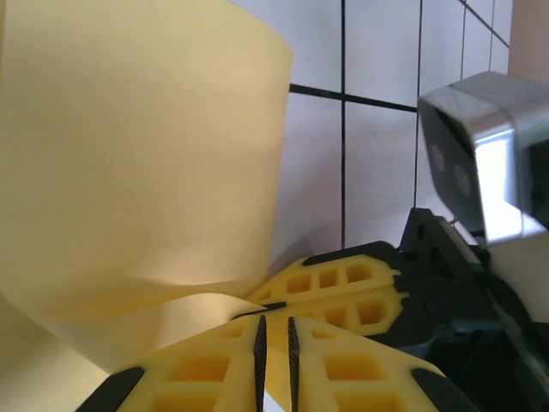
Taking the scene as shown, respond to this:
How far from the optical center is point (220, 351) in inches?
2.80

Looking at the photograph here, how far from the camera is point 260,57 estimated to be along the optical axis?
0.445ft

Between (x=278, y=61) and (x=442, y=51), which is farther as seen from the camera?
(x=442, y=51)

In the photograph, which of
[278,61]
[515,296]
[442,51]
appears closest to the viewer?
[515,296]

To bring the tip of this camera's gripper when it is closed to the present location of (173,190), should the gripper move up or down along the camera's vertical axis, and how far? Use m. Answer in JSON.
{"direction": "up", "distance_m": 0.040}

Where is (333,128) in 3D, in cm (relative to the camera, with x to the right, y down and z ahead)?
(3.1, -4.1, 17.5)

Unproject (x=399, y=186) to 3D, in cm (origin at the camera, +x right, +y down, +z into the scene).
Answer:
(8.9, -1.5, 23.8)

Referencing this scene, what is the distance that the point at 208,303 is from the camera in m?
0.128

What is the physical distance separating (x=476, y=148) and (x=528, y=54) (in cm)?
52.0

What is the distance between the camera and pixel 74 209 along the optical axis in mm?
92

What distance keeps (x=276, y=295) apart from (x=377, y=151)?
0.120 m

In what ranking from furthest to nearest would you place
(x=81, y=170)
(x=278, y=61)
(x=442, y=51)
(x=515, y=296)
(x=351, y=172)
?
(x=442, y=51), (x=351, y=172), (x=278, y=61), (x=515, y=296), (x=81, y=170)

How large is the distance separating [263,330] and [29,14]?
9.7cm

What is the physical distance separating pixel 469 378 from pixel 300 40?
148 mm

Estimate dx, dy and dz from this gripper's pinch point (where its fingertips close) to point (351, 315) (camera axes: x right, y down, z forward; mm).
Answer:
(25, 2, 22)

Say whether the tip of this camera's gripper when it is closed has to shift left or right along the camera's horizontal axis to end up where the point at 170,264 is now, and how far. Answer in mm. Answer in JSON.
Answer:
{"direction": "left", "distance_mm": 36}

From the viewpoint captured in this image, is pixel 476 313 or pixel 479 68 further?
pixel 479 68

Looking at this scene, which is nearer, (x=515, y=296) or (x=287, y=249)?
(x=515, y=296)

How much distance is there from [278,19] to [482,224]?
11.1cm

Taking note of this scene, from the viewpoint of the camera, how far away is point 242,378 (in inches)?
2.43

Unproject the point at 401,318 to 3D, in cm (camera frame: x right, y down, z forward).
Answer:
(4.2, 3.5, 10.9)

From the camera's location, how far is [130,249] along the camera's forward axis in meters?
0.105

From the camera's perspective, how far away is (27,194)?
8.5 cm

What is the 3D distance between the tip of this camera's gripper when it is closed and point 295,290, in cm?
4.8

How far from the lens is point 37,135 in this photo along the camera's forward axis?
0.085 metres

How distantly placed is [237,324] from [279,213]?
7.4 cm

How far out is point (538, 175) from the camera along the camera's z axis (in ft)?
0.258
